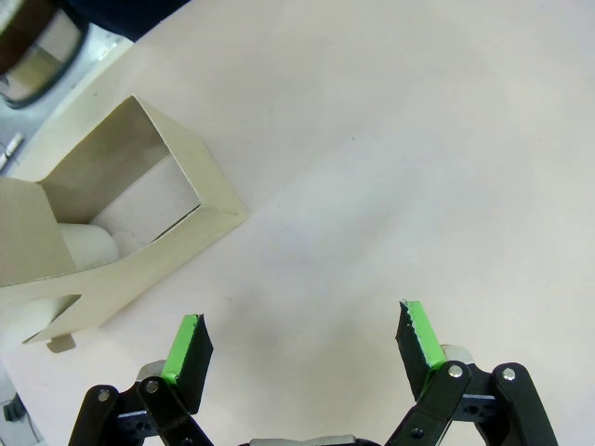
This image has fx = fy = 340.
The point at <498, 106> is how far from the camera?
9.0 inches
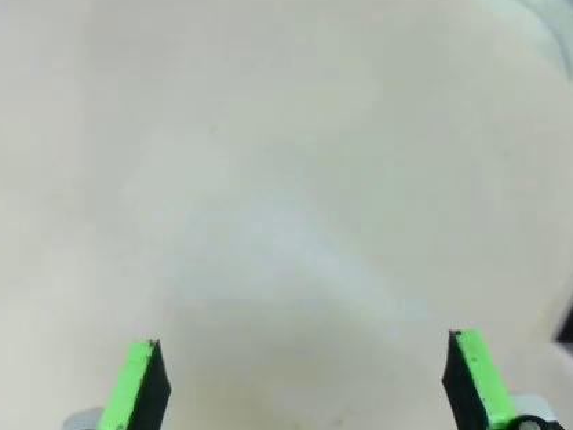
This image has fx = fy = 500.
The point at <251, 47> is how far from the camera?
12.4 inches
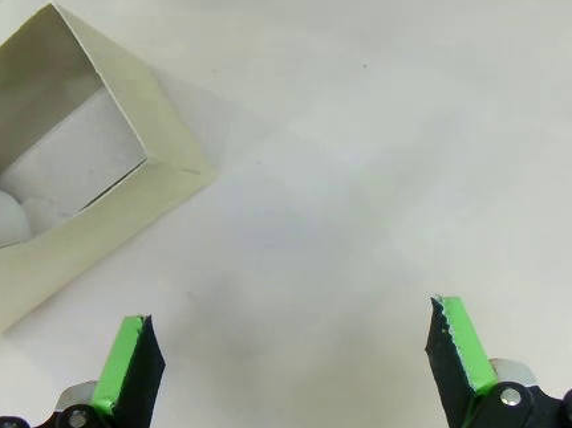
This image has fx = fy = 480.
The matte brown cardboard carrier at <35, 212> is how far from the camera?
10.3 inches
